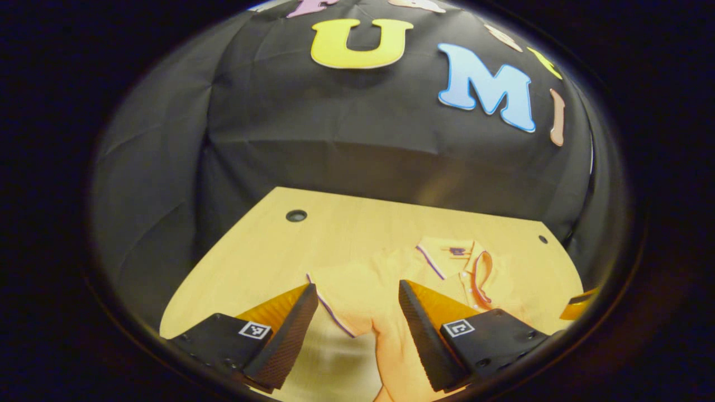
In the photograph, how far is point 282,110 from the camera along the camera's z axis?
50.7cm

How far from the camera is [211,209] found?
0.702 m

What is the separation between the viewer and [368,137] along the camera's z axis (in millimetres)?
510

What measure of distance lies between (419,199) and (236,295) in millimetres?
575

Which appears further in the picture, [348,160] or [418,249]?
[348,160]

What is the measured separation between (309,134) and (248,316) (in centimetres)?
58.7

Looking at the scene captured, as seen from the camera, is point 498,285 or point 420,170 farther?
point 420,170

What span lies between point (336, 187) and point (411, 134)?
1.040 feet

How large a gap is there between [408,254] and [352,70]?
2.064 feet

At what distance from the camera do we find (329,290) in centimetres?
27.6

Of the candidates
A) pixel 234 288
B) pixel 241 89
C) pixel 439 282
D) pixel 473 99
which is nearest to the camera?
pixel 234 288

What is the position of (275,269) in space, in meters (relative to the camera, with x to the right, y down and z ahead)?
(-0.158, 0.137, 0.295)

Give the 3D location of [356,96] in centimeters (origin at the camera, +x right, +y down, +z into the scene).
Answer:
(-0.6, -38.4, 46.0)

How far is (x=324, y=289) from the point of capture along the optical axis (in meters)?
0.277

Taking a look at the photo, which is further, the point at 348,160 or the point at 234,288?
the point at 348,160

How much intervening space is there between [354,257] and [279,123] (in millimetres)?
559

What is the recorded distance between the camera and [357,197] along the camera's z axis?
1.923 feet

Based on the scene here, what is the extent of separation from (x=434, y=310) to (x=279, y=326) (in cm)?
9.2

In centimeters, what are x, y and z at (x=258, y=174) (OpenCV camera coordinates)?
(-40.9, -14.6, 64.2)

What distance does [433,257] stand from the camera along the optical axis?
13.91 inches

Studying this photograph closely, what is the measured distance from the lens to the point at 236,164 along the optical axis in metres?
0.638

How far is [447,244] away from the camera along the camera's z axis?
39.2 centimetres

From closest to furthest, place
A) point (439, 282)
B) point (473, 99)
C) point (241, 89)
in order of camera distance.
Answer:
1. point (439, 282)
2. point (473, 99)
3. point (241, 89)
